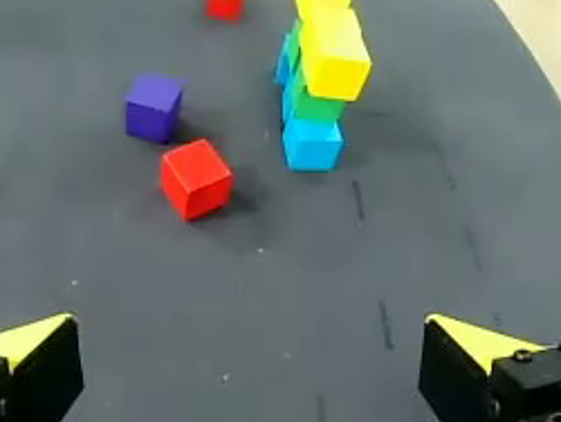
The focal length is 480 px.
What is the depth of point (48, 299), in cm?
22.4
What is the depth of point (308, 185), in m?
0.314
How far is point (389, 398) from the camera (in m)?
0.226
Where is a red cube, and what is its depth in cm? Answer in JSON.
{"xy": [196, 178], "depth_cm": 26.1}
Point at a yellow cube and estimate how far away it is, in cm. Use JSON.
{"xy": [330, 39], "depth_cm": 27.2}
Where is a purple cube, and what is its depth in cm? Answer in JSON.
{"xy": [151, 106], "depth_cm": 28.8}
